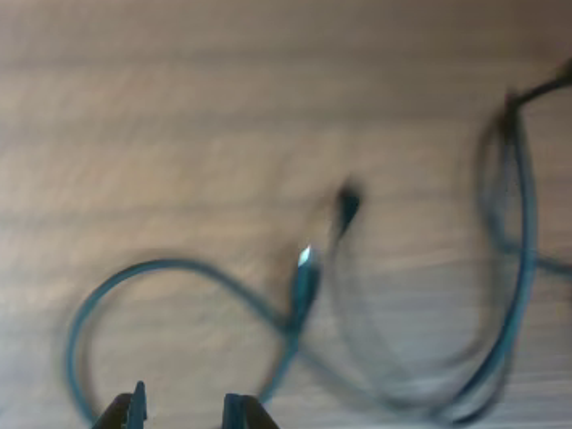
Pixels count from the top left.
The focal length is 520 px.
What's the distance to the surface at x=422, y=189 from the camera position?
37.5 centimetres
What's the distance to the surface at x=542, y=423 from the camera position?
36.3 centimetres
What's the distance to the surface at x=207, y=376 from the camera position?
31.3 centimetres
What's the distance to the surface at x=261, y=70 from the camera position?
36.3 centimetres
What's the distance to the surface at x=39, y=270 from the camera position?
29.8 centimetres
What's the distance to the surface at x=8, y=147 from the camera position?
30.7 centimetres
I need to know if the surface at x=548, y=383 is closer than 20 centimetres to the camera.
no
